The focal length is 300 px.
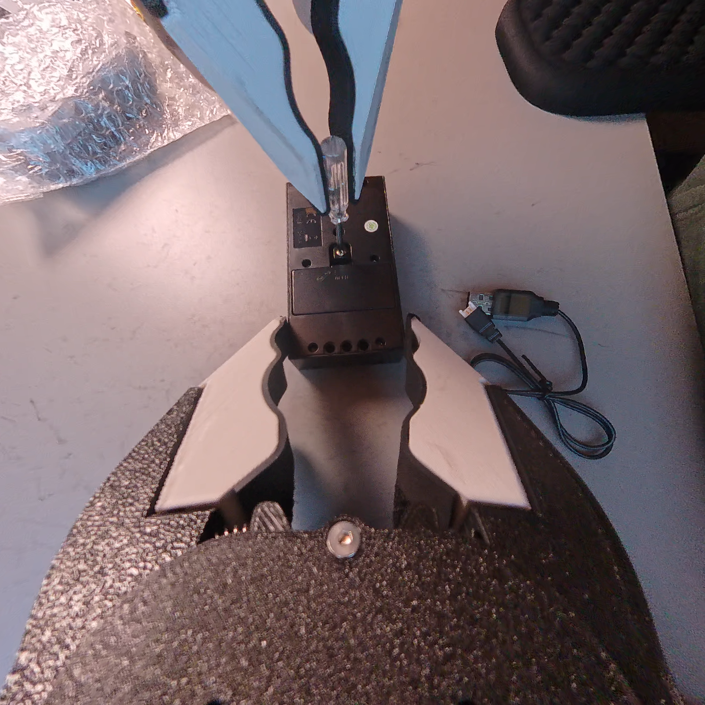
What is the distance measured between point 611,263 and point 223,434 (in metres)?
0.23

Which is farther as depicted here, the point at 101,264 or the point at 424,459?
the point at 101,264

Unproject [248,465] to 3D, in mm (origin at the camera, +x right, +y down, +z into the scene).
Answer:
(-24, 26, 69)

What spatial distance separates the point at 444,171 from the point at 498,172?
3.6cm

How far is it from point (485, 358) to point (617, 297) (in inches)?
3.61

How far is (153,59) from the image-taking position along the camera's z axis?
0.20m

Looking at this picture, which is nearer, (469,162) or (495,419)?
(495,419)

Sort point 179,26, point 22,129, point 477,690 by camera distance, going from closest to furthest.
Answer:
point 477,690
point 179,26
point 22,129

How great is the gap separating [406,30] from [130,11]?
0.20 metres

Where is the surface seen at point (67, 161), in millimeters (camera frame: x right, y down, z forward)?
(-172, -115, 178)

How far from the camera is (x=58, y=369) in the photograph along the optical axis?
0.16 metres

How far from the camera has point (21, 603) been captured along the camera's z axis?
0.13 metres

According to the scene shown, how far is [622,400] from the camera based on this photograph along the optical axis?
0.507 ft

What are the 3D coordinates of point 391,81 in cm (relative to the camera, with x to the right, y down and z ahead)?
(3.0, -20.3, 22.1)

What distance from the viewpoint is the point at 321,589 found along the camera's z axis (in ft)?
0.15

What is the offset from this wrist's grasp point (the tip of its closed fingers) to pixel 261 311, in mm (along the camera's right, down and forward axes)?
(-53, -9, 19)

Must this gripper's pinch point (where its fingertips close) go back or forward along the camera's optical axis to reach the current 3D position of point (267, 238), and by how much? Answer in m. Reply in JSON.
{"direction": "forward", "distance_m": 0.033}

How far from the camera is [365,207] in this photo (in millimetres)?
161

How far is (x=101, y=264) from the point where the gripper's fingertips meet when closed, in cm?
16.1

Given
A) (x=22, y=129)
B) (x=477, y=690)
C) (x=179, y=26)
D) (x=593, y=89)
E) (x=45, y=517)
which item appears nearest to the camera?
(x=477, y=690)

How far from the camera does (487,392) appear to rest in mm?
91

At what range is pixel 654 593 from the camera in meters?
0.13

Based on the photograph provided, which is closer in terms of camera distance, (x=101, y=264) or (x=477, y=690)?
(x=477, y=690)

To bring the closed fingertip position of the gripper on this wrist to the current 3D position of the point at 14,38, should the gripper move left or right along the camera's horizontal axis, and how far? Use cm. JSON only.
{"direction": "left", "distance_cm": 19.7}

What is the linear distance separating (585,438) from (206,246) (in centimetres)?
23.8

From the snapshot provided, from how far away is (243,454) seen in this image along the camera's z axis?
7.2 centimetres
